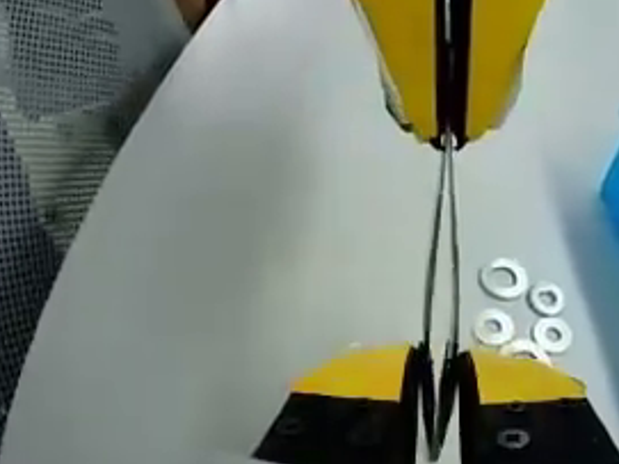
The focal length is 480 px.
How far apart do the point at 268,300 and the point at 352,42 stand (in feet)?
0.641

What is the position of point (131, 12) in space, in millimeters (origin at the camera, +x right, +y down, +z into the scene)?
(-120, -127, 268)

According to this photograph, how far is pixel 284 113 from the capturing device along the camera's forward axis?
248 millimetres

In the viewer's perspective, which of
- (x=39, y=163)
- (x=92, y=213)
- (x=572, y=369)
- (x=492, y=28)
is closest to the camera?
(x=492, y=28)

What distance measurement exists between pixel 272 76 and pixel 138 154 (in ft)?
0.308

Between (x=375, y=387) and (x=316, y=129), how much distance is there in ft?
0.559

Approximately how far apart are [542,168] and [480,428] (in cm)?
18.4

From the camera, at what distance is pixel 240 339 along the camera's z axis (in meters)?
0.168

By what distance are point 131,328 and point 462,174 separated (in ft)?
0.529

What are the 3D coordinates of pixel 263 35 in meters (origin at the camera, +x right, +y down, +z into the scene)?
(-0.035, -0.127, 0.303)

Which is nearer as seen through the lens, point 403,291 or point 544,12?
point 403,291

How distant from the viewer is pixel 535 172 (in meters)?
0.219

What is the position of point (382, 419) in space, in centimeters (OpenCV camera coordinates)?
(1.1, 3.3, 8.0)

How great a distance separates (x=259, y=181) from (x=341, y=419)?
0.486 ft

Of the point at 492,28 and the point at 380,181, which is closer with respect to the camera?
the point at 492,28

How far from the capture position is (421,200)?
209 millimetres

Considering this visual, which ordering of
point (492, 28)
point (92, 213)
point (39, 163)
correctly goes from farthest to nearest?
point (39, 163), point (92, 213), point (492, 28)

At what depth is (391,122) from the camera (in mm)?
244

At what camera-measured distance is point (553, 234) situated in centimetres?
19.4

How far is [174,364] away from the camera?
0.526ft

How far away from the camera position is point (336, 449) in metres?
0.074

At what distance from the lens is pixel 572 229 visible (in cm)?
19.5
